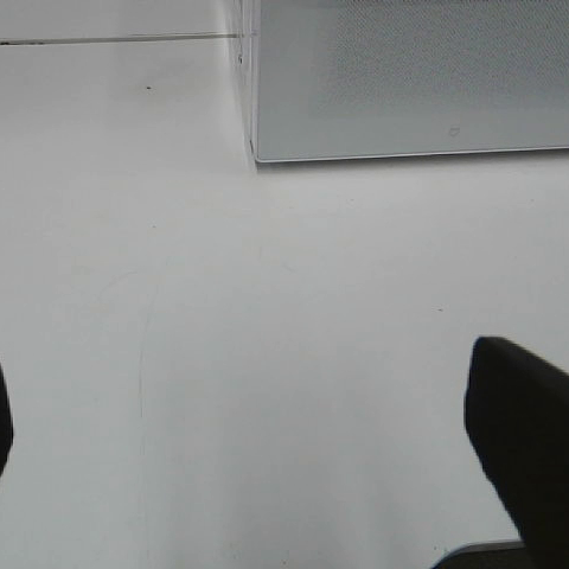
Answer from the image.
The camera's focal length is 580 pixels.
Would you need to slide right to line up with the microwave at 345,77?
yes

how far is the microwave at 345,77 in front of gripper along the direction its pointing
38.8 centimeters

